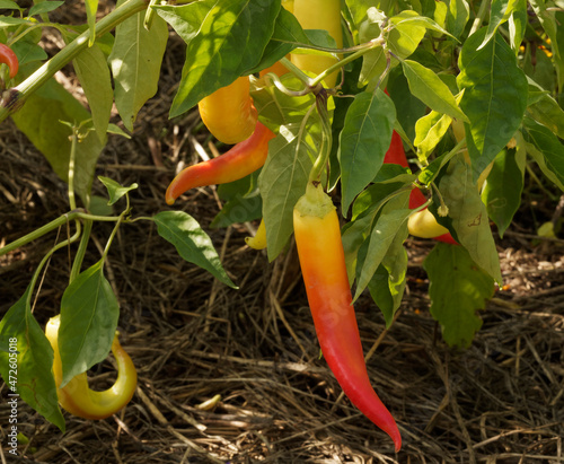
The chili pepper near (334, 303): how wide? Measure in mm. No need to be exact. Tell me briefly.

Somewhere near 24 millimetres.

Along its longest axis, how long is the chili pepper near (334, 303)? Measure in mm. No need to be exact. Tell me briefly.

Around 162 millimetres, longest side.

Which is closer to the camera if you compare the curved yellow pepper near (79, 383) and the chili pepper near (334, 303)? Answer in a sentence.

It looks like the chili pepper is nearer.

